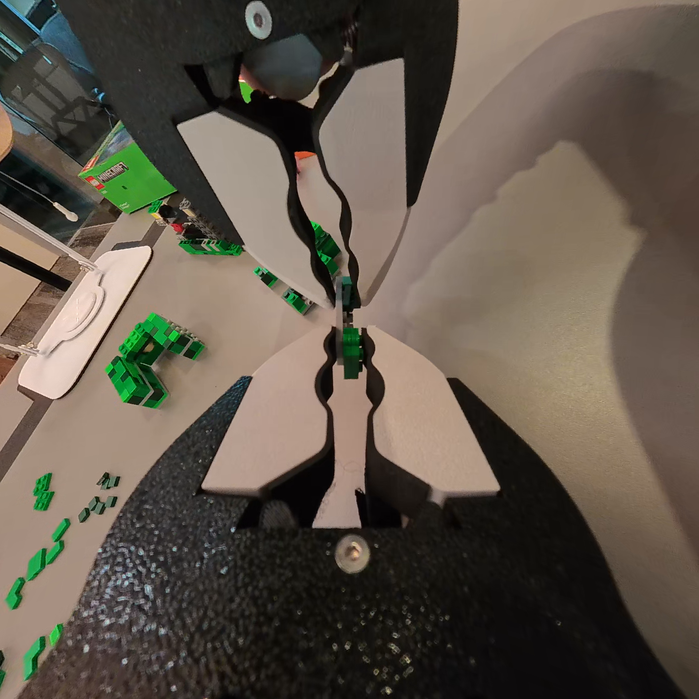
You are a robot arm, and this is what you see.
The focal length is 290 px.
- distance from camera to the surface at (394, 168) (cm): 10
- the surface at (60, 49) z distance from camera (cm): 240
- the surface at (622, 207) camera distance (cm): 17
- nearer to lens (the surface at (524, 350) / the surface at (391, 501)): surface at (391, 501)
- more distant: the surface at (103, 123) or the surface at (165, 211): surface at (103, 123)
